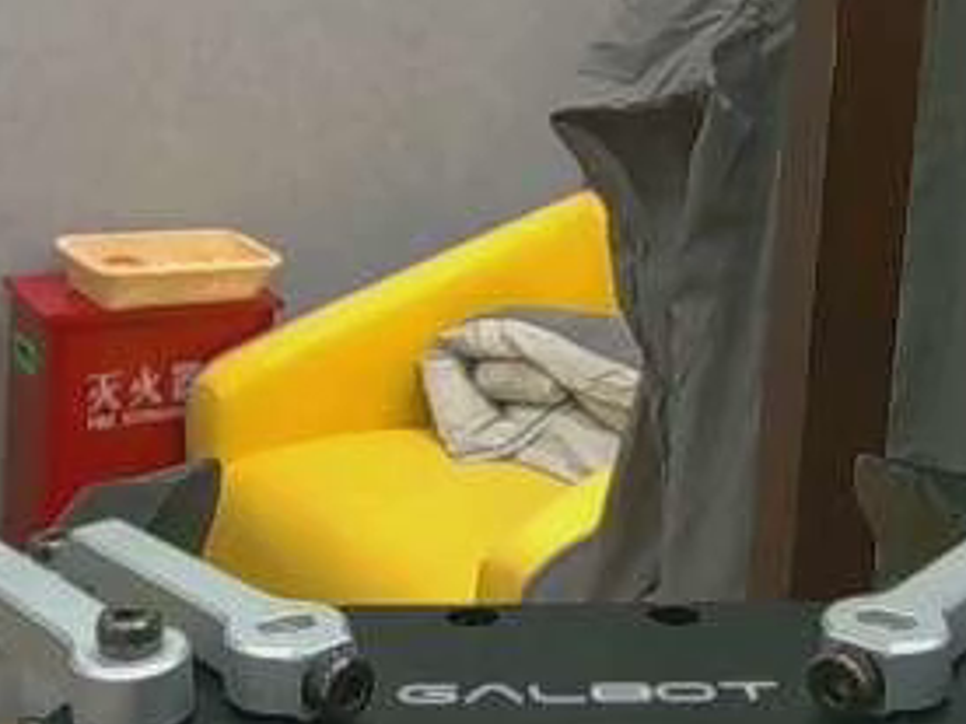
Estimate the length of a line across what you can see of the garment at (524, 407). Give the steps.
Real size ≈ 20.3 cm
Opposite edges: (517, 460), (538, 314)
Apparent size = √((538 − 517)² + (460 − 314)²) = 148 px
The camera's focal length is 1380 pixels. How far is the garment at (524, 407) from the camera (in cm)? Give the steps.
Distance = focal length × real size ÷ apparent size = 1380 × 20.3 ÷ 148 = 189.3 cm
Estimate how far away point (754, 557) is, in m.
0.472
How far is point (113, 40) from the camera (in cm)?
203.4
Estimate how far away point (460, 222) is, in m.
2.412
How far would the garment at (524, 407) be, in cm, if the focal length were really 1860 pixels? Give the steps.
Distance = focal length × real size ÷ apparent size = 1860 × 20.3 ÷ 148 = 255.1 cm
